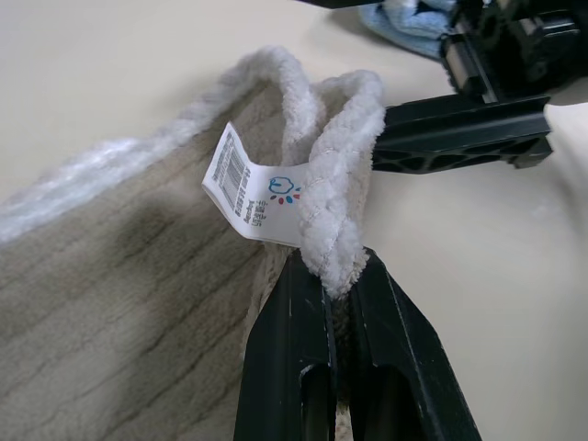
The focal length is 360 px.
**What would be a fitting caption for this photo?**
Black gripper jaws pinch the white edge of a soft cloth on a pale surface.

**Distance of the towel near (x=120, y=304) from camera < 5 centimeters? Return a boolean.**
false

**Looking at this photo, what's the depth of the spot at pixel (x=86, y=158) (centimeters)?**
14.6 centimeters

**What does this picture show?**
A close-up of black gripper fingers holding a greyish-beige ribbed cloth with fluffy white trim and a printed white label, with another black mechanical part and some blue fabric behind it.

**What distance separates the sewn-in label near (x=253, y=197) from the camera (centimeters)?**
10.4 centimeters

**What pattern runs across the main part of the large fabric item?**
Parallel ribbed stripes

